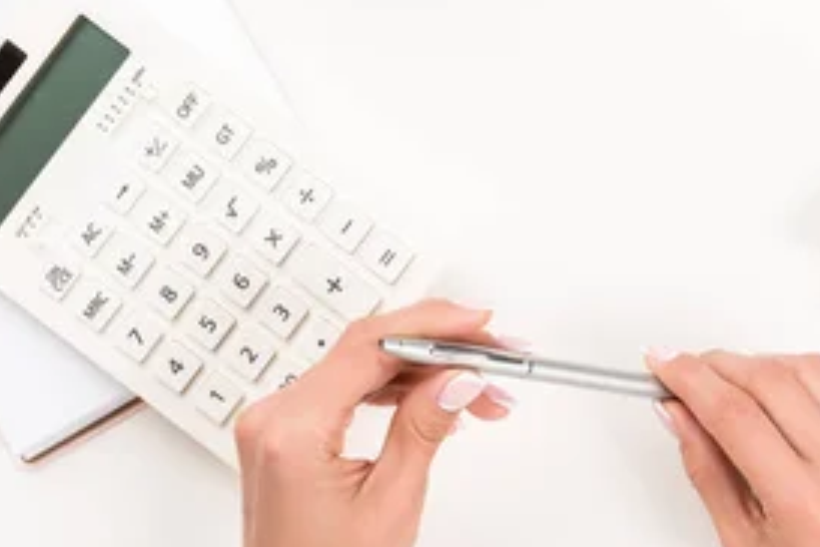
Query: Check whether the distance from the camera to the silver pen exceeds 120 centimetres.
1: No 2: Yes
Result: 1
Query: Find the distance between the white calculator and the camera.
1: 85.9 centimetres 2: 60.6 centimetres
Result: 1
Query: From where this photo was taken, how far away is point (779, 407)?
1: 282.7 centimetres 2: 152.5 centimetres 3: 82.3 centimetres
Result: 3
